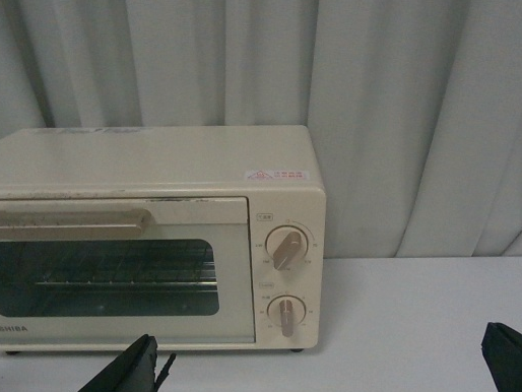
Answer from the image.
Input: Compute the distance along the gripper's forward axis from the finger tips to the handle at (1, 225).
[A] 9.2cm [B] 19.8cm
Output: B
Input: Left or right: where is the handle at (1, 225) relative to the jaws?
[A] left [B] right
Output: A
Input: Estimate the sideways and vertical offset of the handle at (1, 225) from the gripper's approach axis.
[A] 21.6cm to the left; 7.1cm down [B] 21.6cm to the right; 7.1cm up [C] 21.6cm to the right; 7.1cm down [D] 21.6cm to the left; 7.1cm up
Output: A
